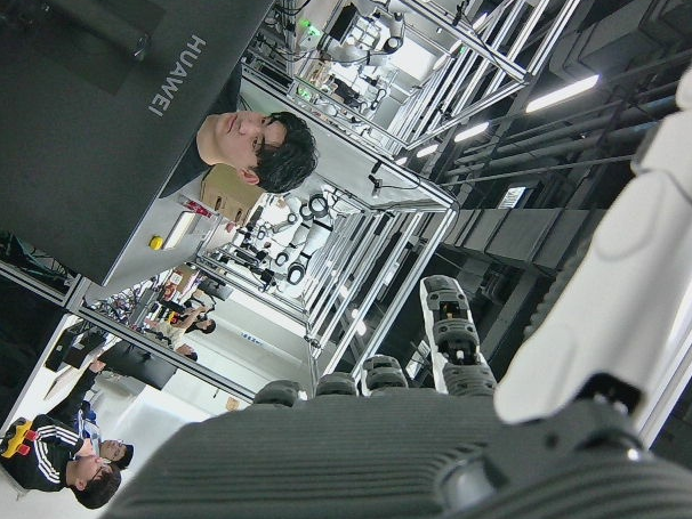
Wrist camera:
Which sits in front relative to the camera, the surface at <0, 194> or the surface at <581, 442>?
the surface at <581, 442>
Identify the one closer to the camera: the surface at <265, 184> or the surface at <50, 290>.
the surface at <265, 184>
If I'm looking through this camera, how far away is the surface at <281, 399>? I need it in centimeters. A rough figure will do. Write numbers in words.
twenty-five centimetres
depth of the surface at <70, 227>
I need it in centimeters. A rough figure will do. Write numbers in words.
sixty-four centimetres
Along the viewing direction, how far away is the surface at <260, 154>? I need it in centimeters. A rough figure will do. Write numbers in words.
one hundred nineteen centimetres
Estimate how far the surface at <265, 184> lies from the surface at <50, 290> in the physical scene. I need it in centimeters. A rough figure will do. Write numbers in words.
one hundred thirty-three centimetres
Give an estimate of the distance between the surface at <0, 194> and the surface at <581, 442>. I need it in centimeters. A rough figure will do. Write numbers in words.
seventy-two centimetres
